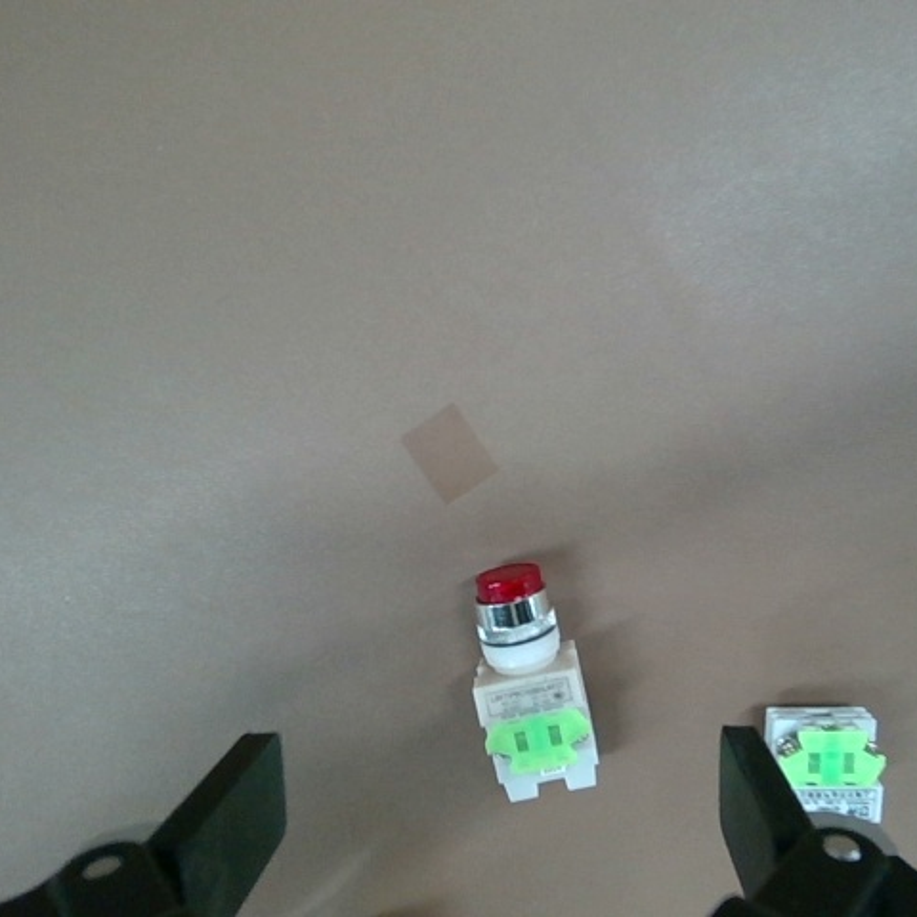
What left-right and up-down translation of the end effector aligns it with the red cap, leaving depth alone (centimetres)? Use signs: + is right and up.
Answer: [-0.6, 1.4]
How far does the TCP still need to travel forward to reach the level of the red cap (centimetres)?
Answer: 9.2
